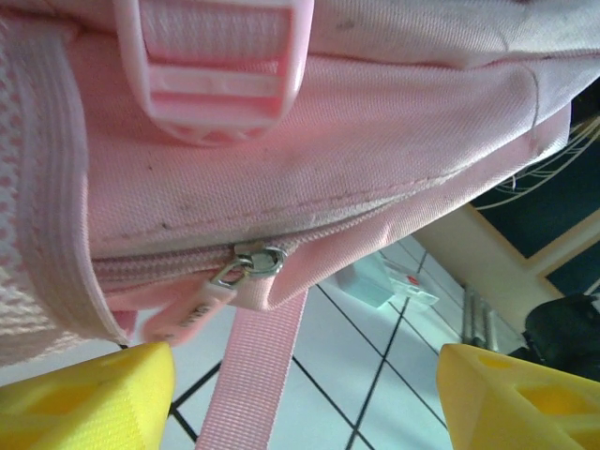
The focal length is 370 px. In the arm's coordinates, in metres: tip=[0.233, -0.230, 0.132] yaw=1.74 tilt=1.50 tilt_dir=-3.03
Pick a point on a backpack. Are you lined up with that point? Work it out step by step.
Backpack: pixel (194, 168)
Where the gripper would land, going straight down: below the image
Error right in the image ≈ -0.048 m
Error up in the image ≈ 0.006 m
Image right, in the arm's axes = (cos(yaw), sin(yaw)) = (cos(1.74), sin(1.74)) = (-0.168, 0.986)
Image up, in the arm's axes = (-sin(yaw), cos(yaw)) = (-0.986, -0.168)
Move = error right · image right + error up · image up = -0.048 · (-0.168, 0.986) + 0.006 · (-0.986, -0.168) = (0.002, -0.048) m
Target = tip + move = (0.233, -0.230) + (0.002, -0.048) = (0.235, -0.278) m
Distance to move = √(0.002² + (-0.048)²) = 0.048 m
Lined up (within 0.02 m)? 0.048 ≥ 0.02, so no
